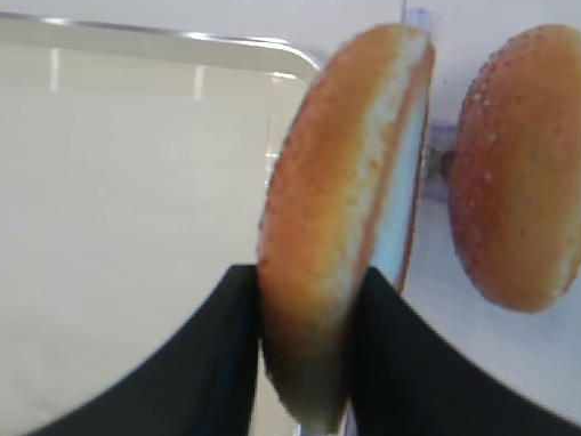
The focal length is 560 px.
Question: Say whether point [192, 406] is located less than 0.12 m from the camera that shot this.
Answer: Yes.

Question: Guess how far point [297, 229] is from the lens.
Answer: Looks like 0.101 m.

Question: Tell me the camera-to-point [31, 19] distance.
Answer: About 0.258 m.

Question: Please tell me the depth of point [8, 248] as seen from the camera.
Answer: It's roughly 0.286 m from the lens.

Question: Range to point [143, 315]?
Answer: 0.277 m, roughly.

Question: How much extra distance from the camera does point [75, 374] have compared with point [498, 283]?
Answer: Looks like 0.113 m.

